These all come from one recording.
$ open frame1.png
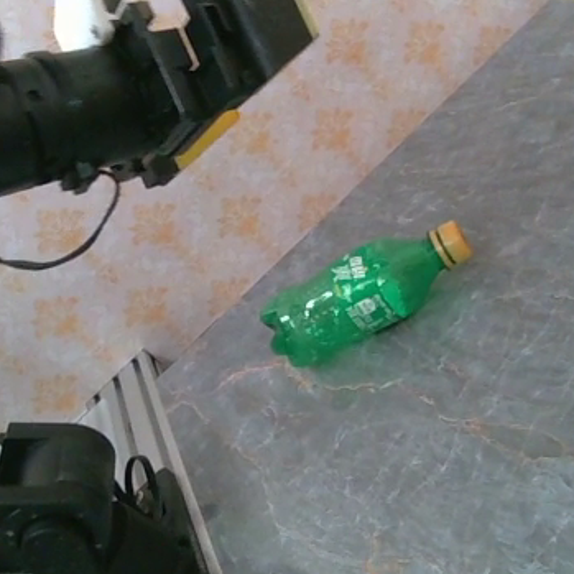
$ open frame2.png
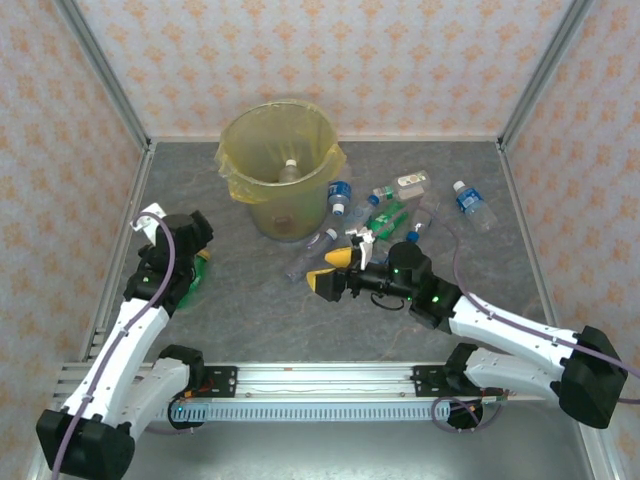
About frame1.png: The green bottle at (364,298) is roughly 0.06 m across.
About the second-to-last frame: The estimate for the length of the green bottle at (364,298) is 0.16 m.
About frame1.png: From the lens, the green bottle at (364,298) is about 0.45 m away.
